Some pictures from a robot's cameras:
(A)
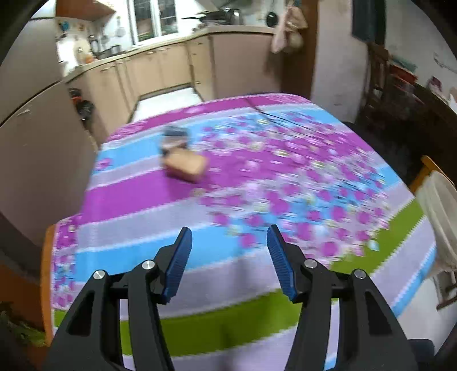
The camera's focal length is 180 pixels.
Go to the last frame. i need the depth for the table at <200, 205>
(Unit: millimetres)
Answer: From the lens, the table at <200, 205> is about 212 mm away.
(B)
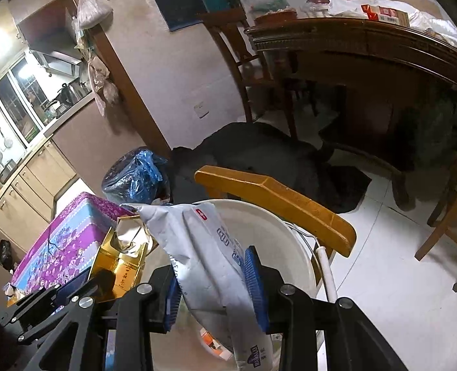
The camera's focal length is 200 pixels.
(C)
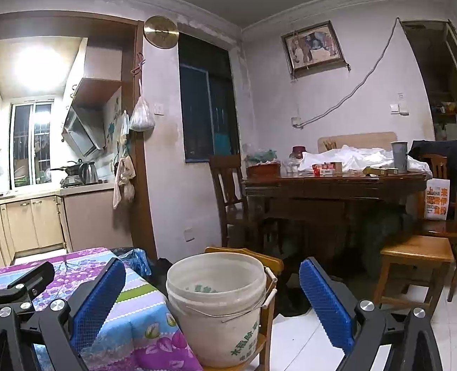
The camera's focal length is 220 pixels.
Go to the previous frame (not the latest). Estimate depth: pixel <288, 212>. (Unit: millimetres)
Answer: Pixel <288, 212> sits 243 mm from the camera.
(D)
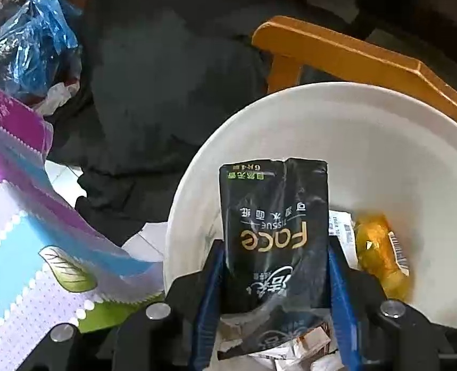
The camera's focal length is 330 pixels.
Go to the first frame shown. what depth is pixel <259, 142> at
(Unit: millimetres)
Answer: Pixel <259, 142> lies at roughly 291 mm from the camera.
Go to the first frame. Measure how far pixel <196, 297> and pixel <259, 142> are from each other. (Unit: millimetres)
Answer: The segment joining pixel <196, 297> and pixel <259, 142> has a length of 250 mm.
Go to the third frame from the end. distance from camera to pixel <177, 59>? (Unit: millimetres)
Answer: Pixel <177, 59> is at a depth of 993 mm.
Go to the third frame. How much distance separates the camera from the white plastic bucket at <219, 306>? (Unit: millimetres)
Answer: From the lens, the white plastic bucket at <219, 306> is about 396 mm away.
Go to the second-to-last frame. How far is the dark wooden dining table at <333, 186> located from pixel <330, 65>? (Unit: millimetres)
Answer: The distance of the dark wooden dining table at <333, 186> from pixel <330, 65> is about 1625 mm.
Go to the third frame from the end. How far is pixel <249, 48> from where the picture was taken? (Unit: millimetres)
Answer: Relative to the camera, pixel <249, 48> sits at a depth of 1235 mm.
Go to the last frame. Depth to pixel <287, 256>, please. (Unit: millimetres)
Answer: From the lens, pixel <287, 256> is about 104 mm away.
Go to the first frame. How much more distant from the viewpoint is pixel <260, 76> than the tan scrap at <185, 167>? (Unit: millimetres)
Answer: From the camera, pixel <260, 76> is more distant than the tan scrap at <185, 167> by 828 mm.
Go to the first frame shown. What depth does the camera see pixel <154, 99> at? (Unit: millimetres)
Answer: The distance between the lens and pixel <154, 99> is 2039 mm.
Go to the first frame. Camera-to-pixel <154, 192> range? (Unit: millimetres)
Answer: The range from the camera to pixel <154, 192> is 228 mm.
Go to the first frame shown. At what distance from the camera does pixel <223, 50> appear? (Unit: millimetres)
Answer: The depth of pixel <223, 50> is 850 mm.
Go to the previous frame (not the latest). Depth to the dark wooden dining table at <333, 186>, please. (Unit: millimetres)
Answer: The camera is separated from the dark wooden dining table at <333, 186> by 756 mm.
